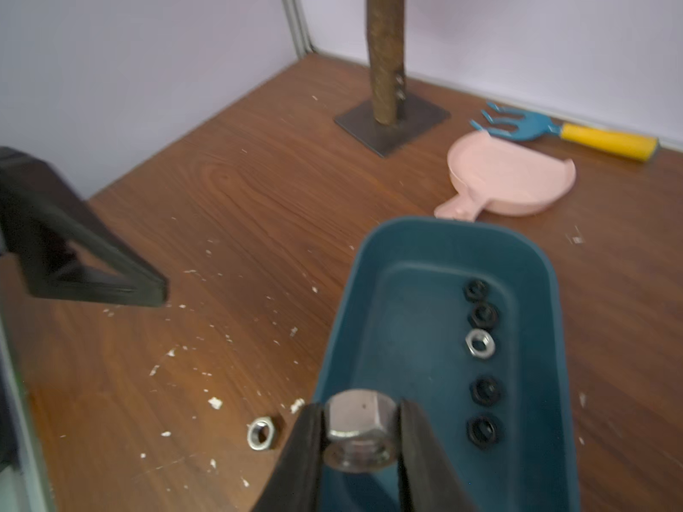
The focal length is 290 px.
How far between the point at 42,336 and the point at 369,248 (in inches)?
17.18

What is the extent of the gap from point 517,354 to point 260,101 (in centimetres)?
65.6

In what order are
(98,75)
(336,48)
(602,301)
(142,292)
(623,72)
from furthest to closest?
(336,48) > (98,75) > (623,72) > (602,301) > (142,292)

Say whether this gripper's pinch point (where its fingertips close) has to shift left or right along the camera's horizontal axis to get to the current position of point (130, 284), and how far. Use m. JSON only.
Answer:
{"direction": "left", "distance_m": 0.117}

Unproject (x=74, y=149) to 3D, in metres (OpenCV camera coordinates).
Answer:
(-0.478, -0.179, 0.532)

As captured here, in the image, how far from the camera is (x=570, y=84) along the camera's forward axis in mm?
411

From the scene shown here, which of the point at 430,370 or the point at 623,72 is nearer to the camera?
the point at 430,370

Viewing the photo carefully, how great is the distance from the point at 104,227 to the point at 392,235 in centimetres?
22.8

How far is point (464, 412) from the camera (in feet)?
0.785

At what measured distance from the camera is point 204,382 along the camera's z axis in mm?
303

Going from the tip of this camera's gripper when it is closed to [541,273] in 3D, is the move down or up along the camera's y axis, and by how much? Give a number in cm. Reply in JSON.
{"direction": "up", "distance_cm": 3.8}

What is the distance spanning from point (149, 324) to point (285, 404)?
20.8 centimetres

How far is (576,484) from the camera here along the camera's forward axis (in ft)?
0.512

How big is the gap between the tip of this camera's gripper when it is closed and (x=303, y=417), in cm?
2.2

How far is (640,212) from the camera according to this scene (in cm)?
31.8

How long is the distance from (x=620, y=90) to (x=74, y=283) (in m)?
0.603

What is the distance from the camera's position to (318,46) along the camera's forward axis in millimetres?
718

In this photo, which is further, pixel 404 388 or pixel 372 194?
pixel 372 194

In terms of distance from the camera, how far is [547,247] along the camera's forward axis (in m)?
0.313

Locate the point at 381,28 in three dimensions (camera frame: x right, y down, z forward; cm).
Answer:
(5.4, -28.3, 38.5)

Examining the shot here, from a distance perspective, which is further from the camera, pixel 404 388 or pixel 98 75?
pixel 98 75

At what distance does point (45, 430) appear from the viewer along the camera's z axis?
0.309m

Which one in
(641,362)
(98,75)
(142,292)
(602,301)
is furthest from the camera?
(98,75)

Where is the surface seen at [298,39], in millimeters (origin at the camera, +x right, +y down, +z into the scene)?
(-105, -504, 725)

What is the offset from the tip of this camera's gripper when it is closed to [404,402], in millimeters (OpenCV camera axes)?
(11, -11, -10)

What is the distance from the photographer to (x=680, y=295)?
26.0 centimetres

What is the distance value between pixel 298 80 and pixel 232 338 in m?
0.579
